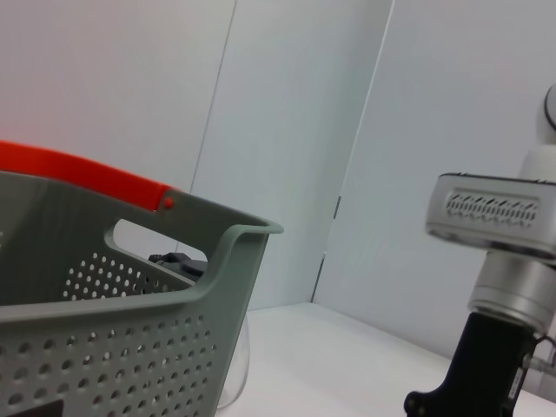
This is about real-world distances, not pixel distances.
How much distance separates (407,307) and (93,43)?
2.145ft

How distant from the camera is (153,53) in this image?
0.547m

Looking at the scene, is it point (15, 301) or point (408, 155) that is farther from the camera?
point (408, 155)

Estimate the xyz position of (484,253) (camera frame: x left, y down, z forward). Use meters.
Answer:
(-0.337, 0.065, 0.849)

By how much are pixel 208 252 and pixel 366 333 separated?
1.829 feet

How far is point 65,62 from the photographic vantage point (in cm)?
47.3

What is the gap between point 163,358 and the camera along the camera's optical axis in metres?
0.267

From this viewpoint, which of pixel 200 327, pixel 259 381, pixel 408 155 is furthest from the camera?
pixel 408 155

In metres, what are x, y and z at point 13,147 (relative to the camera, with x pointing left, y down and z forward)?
(0.207, -0.052, 0.427)

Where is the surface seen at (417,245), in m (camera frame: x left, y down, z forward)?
(-0.246, 0.056, 0.902)

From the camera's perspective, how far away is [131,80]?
1.750ft

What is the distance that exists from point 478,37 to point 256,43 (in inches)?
16.35

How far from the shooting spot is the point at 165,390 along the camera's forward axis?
0.275m

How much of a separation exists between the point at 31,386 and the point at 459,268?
77.4 cm

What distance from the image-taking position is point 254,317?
2.636ft

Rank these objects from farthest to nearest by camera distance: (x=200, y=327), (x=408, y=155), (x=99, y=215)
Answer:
(x=408, y=155)
(x=99, y=215)
(x=200, y=327)

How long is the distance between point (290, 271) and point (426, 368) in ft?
0.858

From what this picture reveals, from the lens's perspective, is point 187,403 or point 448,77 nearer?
point 187,403

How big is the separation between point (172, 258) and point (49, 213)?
0.396ft

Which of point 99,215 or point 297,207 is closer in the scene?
point 99,215

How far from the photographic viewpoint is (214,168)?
0.671m

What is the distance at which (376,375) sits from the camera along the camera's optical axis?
0.689 meters

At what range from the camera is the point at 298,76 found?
0.771m
